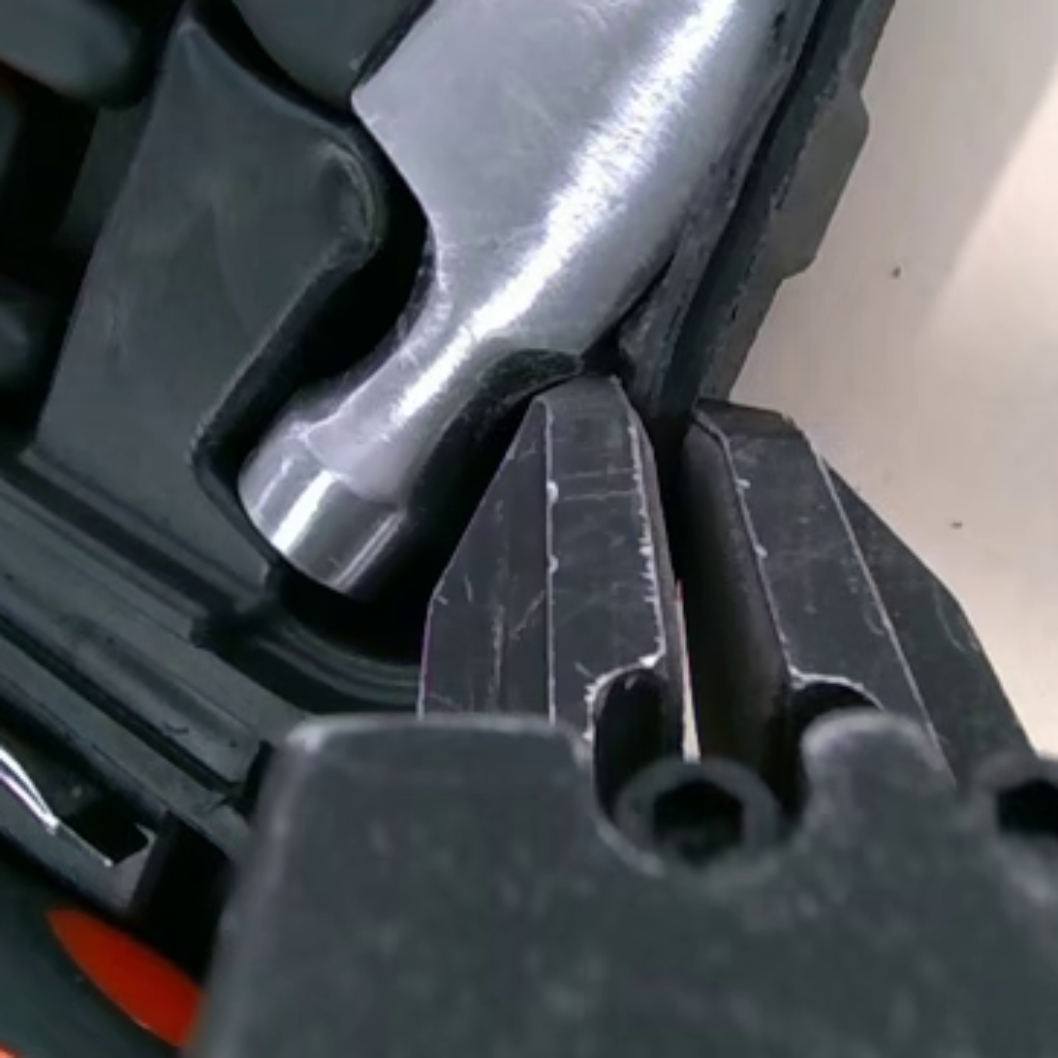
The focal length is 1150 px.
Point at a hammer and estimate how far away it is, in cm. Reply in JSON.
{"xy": [527, 193], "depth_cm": 10.0}
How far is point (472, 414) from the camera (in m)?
0.106
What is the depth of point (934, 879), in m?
0.047
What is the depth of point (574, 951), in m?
0.044
